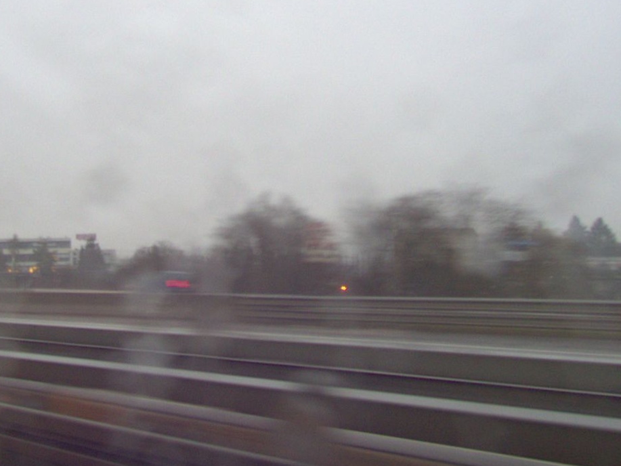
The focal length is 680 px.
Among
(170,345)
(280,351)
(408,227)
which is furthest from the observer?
(408,227)

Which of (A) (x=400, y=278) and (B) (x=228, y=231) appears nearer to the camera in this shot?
(A) (x=400, y=278)

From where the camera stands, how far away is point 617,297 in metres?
15.9

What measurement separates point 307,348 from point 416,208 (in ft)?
103

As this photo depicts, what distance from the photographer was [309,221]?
20.2 metres

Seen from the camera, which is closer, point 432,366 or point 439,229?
point 432,366

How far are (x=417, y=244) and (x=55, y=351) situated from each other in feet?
110

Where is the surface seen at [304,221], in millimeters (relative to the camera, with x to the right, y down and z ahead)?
(-230, -330, 20074)

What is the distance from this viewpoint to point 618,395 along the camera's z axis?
3708 mm

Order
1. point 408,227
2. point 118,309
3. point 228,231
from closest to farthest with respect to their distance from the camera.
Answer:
point 118,309
point 408,227
point 228,231

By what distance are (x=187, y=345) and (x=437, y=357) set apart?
188cm

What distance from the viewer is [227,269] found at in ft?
144

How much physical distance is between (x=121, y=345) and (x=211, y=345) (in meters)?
0.94

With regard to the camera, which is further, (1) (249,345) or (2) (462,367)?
(1) (249,345)

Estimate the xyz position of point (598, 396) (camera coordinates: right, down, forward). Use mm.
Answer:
(1544, 877, 3987)

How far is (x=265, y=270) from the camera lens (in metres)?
41.4

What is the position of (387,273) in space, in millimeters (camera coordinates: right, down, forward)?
(3934, 2139, 36736)

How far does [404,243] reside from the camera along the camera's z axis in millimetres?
36384

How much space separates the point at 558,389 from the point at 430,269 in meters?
34.3

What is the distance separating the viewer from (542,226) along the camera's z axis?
32.8 metres

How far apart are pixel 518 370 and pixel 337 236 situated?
1628 cm

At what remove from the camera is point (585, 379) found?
3.65 meters

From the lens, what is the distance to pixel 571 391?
3939 mm
